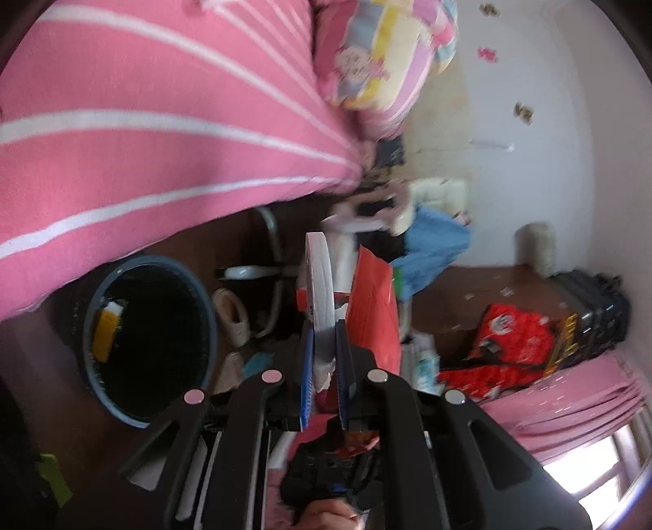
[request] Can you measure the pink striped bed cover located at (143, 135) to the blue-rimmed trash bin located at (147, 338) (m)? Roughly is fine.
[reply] 0.47 m
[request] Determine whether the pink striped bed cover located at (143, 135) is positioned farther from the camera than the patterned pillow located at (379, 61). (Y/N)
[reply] N
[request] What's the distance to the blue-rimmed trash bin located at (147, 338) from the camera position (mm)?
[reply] 428 mm
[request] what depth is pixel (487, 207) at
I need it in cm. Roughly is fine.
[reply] 151 cm
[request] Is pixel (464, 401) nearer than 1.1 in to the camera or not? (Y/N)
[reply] N
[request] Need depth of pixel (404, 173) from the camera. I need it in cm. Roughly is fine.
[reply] 161 cm
